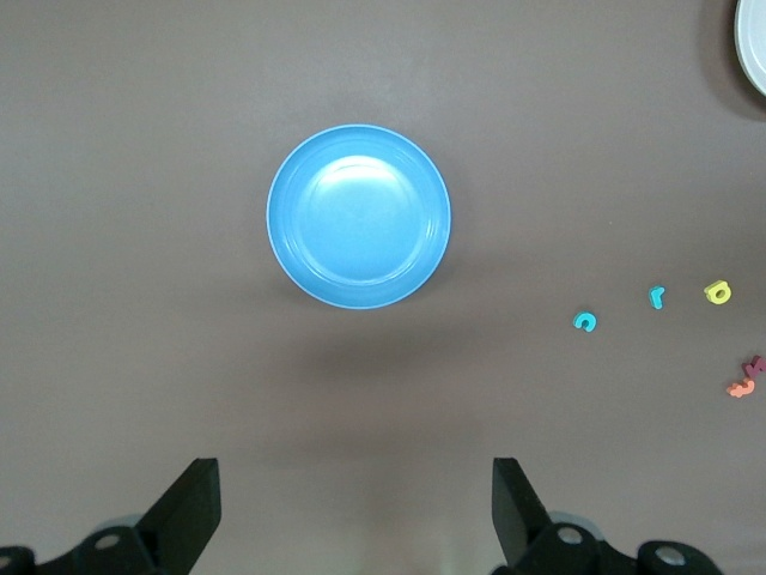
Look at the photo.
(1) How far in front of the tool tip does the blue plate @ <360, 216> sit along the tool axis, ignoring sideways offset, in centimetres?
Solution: Roughly 36.3 centimetres.
